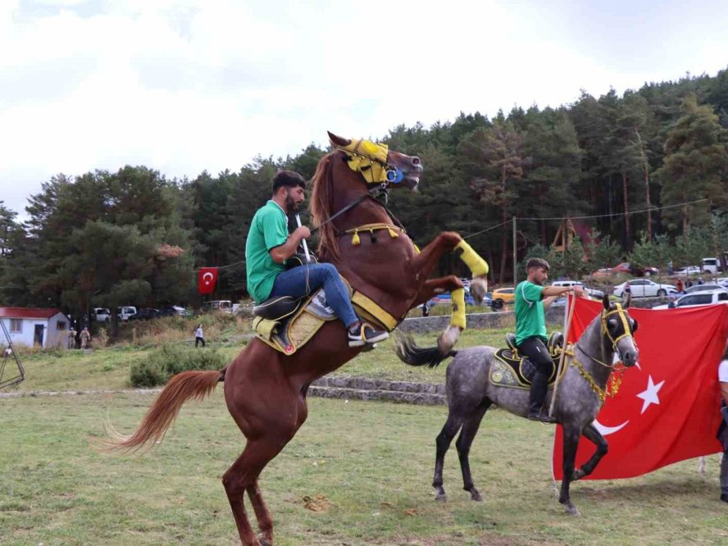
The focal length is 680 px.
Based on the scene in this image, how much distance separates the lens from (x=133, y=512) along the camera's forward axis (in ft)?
23.1

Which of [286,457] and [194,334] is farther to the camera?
[194,334]

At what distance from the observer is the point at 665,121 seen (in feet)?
234

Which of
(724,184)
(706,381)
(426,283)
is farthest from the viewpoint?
(724,184)

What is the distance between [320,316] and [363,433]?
8247 mm

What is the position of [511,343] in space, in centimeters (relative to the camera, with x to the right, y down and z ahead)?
(200, 95, 927)

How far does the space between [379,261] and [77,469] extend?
5614 millimetres

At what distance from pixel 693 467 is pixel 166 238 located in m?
44.0

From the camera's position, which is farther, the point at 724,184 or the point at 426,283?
the point at 724,184

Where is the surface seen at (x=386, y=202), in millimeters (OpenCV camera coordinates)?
(209, -659, 6353)

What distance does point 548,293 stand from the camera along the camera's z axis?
7.98 m

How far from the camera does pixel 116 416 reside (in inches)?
576

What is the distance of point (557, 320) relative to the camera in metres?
31.0

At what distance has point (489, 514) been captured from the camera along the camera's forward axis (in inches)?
311

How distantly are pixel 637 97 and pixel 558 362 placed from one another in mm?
68035

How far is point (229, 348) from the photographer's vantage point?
29595 mm

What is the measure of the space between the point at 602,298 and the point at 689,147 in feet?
180

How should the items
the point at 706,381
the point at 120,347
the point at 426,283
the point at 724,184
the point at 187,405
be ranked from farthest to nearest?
the point at 724,184, the point at 120,347, the point at 187,405, the point at 706,381, the point at 426,283

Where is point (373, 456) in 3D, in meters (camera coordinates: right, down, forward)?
(0.15, 2.91, 10.86)

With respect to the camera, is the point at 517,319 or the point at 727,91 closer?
the point at 517,319

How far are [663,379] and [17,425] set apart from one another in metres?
11.1

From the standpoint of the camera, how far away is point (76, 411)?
15.8 metres

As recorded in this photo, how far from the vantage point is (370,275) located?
566 centimetres
